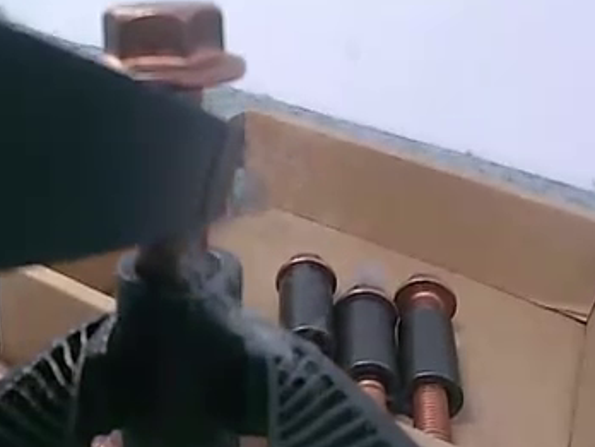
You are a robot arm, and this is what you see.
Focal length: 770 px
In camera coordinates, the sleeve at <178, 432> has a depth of 11.0 centimeters.
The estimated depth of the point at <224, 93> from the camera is 48.0 centimeters.
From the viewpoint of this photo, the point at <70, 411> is 9.5 centimeters away.
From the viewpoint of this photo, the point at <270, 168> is 32.9 centimeters away.
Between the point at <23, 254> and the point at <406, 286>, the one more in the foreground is the point at <23, 254>.
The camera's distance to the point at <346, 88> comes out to 47.0 centimeters.
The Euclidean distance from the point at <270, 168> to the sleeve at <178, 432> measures 22.6 centimeters.
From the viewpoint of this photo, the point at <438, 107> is 45.5 centimeters away.
